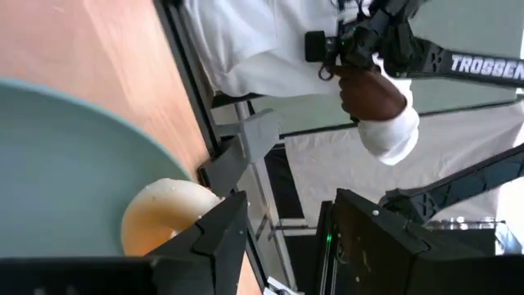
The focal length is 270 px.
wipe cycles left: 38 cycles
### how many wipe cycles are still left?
There are 38 wipe cycles left.

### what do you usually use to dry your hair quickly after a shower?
A hair dryer

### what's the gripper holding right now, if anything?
Nothing that I can see

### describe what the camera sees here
Black gripper jaws are near a rounded orange-and-white item and a grey-green plate on a light wood-toned surface, with a person in white and black equipment in the background.

### teleop check: sideways distance from claw to the plate at (74, 180)? (Unit: centimeters)
Left by 7.5 cm

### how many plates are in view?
There is one plate in view.

### Vertically, in the gripper's view, how far is the plate at (74, 180) from the jaws' center line? (Unit: centimeters)
Up by 1.5 cm

